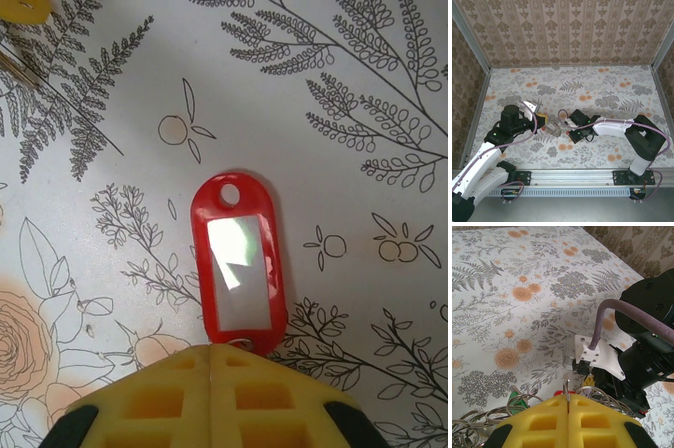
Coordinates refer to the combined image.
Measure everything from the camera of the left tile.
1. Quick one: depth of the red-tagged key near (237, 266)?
Roughly 10 cm.
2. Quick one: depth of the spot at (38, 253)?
Roughly 11 cm.
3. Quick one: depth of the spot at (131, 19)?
Roughly 10 cm.
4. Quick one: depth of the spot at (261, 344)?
Roughly 10 cm.
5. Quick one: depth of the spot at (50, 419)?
Roughly 12 cm.
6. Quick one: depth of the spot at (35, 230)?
Roughly 11 cm.
